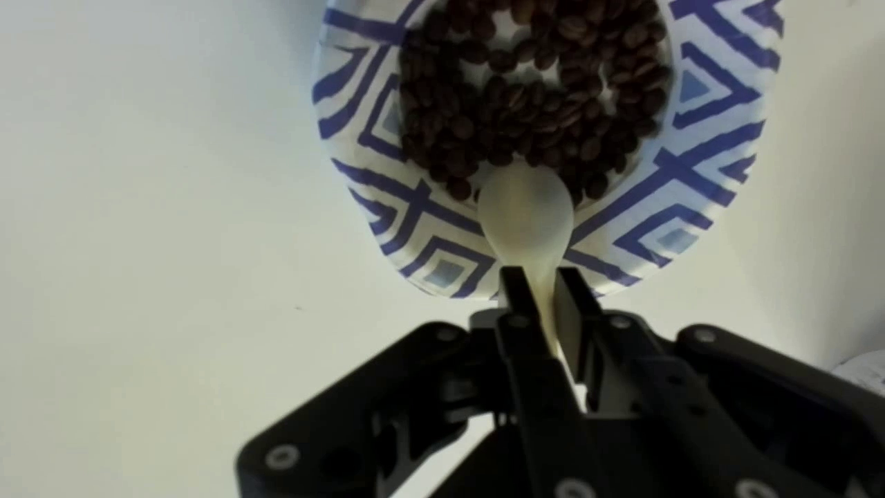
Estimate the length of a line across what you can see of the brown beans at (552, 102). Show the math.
Physical span: about 9.4 cm
Edges: (399, 102), (666, 102)
Span in pixels = 666 - 399 = 267 px
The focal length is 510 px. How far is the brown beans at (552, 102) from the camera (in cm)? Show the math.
Depth = focal length * physical span / span in pixels = 510 * 9.4 / 267 = 18.0 cm
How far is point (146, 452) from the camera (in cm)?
26.4
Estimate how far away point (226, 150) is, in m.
0.192
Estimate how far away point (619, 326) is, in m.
0.126
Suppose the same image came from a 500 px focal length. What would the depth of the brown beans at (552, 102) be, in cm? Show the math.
Depth = focal length * physical span / span in pixels = 500 * 9.4 / 267 = 17.6 cm
